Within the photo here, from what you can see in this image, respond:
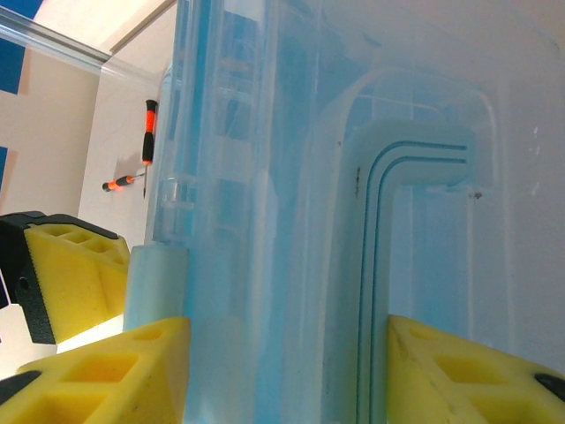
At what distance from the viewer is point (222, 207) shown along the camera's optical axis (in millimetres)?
110

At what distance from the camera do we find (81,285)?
0.515ft

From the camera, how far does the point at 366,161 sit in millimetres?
99

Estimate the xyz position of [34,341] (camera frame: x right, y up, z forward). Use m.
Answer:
(-0.124, -0.065, 0.173)

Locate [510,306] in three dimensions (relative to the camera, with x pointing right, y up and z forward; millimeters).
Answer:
(113, -46, 169)

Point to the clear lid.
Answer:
(415, 177)

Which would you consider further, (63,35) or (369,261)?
(63,35)

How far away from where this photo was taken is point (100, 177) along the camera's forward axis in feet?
2.130

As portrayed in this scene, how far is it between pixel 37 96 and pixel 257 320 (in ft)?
2.682

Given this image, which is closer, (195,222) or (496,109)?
(195,222)

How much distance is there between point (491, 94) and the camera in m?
0.189

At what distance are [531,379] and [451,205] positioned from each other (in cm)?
14.8

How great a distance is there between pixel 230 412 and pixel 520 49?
0.218 metres

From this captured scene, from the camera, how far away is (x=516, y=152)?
0.177m

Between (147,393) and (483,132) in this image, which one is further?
(483,132)

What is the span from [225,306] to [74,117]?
81.0cm

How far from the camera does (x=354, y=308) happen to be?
0.092 metres

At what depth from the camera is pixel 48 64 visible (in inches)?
28.08
